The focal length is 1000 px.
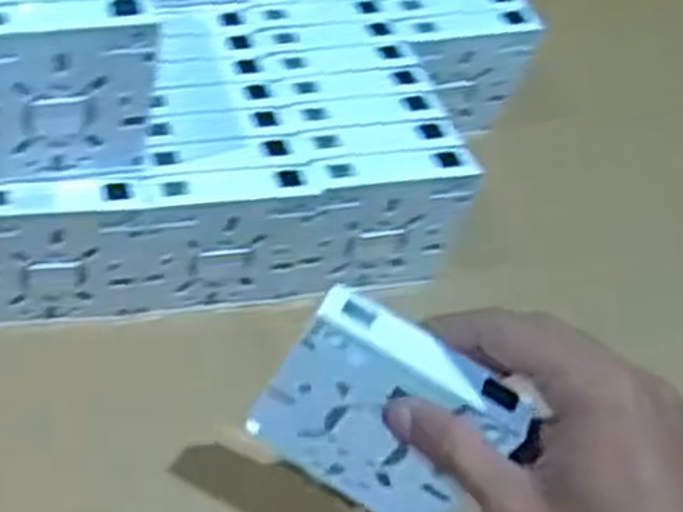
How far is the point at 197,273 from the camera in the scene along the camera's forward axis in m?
0.52

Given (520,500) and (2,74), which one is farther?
(2,74)

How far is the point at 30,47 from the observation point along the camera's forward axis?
40.6 cm

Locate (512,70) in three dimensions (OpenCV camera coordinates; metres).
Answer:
(0.100, -0.115, 0.664)

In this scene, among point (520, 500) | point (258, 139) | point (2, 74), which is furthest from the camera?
point (258, 139)

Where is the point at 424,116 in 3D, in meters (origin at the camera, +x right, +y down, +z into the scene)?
(0.041, -0.074, 0.560)

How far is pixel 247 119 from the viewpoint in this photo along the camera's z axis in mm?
526

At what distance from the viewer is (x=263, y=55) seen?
0.56m

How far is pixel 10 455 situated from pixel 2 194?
126 mm

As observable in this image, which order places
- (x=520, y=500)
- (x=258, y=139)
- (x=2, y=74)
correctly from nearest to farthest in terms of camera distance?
(x=520, y=500) < (x=2, y=74) < (x=258, y=139)

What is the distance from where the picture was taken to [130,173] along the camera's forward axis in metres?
0.47

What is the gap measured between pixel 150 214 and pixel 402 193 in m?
0.13

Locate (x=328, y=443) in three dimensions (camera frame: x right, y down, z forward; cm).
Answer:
(-0.8, 7.9, 44.5)

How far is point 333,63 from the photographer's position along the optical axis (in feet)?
1.89

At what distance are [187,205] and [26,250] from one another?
3.21 inches

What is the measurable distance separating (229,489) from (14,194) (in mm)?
171

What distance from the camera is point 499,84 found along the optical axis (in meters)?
0.67

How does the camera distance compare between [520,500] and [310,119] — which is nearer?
[520,500]

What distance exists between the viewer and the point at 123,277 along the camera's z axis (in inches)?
19.66

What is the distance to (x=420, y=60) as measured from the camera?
23.31 inches

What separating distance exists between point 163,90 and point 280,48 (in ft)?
0.28

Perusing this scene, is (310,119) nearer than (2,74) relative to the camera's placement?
No

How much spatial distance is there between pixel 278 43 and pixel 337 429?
238 mm
